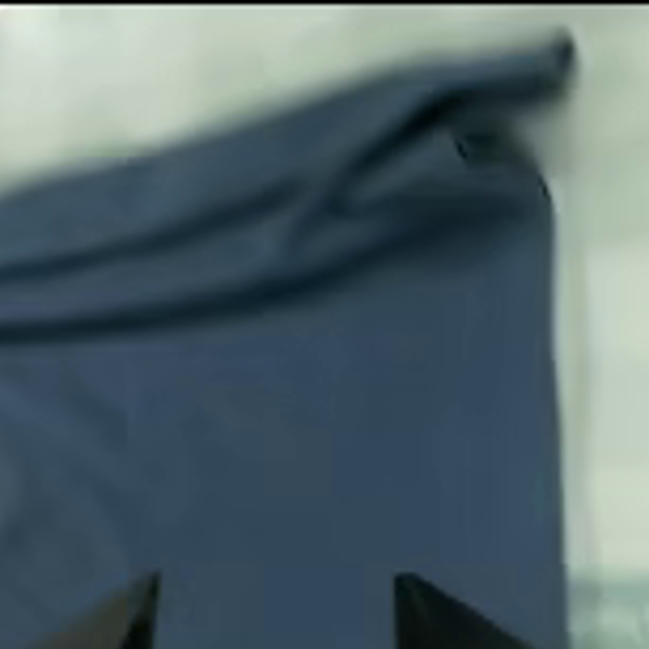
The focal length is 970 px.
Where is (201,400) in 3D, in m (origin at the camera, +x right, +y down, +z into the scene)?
(-0.055, 0.034, 0.429)

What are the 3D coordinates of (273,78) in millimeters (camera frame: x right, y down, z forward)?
(-21, -100, 408)

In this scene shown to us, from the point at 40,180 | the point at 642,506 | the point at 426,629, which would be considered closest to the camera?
the point at 426,629

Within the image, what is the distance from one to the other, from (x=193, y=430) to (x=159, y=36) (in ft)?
0.573

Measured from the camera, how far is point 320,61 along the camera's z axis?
1.304 ft

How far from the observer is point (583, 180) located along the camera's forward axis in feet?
1.145

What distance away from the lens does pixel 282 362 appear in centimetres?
40.9

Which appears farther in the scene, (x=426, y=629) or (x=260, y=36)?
(x=260, y=36)

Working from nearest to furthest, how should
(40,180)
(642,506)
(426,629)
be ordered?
(426,629) → (642,506) → (40,180)

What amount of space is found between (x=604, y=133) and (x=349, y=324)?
0.117m

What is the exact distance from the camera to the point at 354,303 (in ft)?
1.286

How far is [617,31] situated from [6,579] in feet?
1.242

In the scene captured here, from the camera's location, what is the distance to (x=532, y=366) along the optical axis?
1.173ft

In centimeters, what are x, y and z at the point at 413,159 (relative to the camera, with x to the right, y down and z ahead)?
(3.3, -6.1, 37.1)

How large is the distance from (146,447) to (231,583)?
7.5cm

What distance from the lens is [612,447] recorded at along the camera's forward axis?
34.3 centimetres

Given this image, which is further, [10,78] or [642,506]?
[10,78]

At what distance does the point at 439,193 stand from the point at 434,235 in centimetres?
1.6

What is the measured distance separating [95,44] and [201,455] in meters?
0.196

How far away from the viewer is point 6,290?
485 mm

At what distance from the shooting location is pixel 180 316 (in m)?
0.434

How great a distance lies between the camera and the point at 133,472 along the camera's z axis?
1.470 feet
